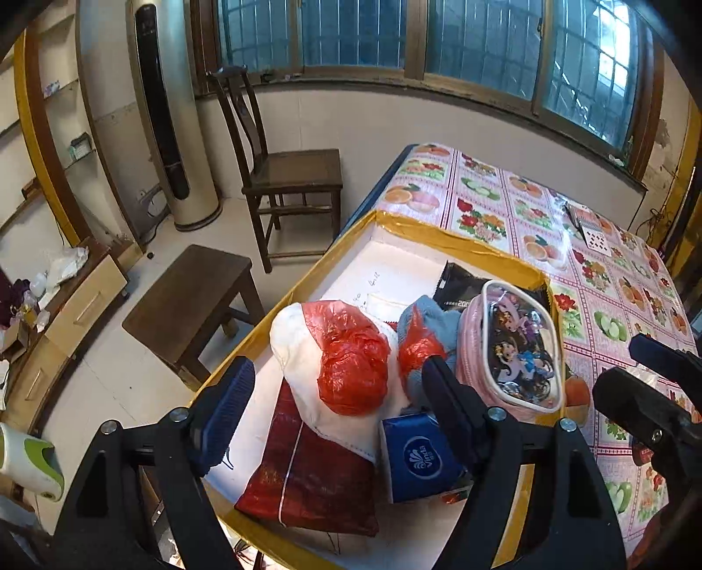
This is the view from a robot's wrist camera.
> Camera distance of the white cloth at (x=289, y=333)?
About 0.175 metres.
> Could you tell me how far apart the spot at (x=124, y=425) and the spot at (x=365, y=274) really are?
About 1.234 metres.
> closest to cam between the spot at (x=350, y=115) and the spot at (x=387, y=213)?
The spot at (x=387, y=213).
> Depth order question: does the spot at (x=377, y=341) come after the spot at (x=365, y=274) going away from the camera? (Y/N)
N.
> Work out whether the spot at (x=124, y=425) or the spot at (x=423, y=147) is the more distant one.
The spot at (x=124, y=425).
> what depth is the spot at (x=193, y=330) at
About 0.577 metres.
> Could you tell me how far apart the spot at (x=193, y=330) and the white cloth at (x=289, y=333) really are?
About 0.513 metres.
